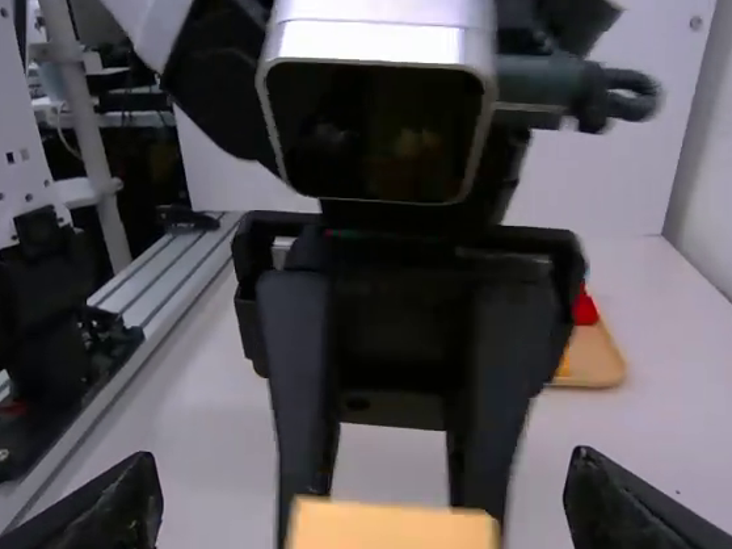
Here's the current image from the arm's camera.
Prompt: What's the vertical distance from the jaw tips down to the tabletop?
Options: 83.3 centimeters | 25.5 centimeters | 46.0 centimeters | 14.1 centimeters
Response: 25.5 centimeters

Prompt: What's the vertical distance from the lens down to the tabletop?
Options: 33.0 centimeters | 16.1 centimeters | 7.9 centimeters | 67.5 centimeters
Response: 33.0 centimeters

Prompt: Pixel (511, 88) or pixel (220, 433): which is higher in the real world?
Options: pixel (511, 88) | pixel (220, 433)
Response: pixel (511, 88)

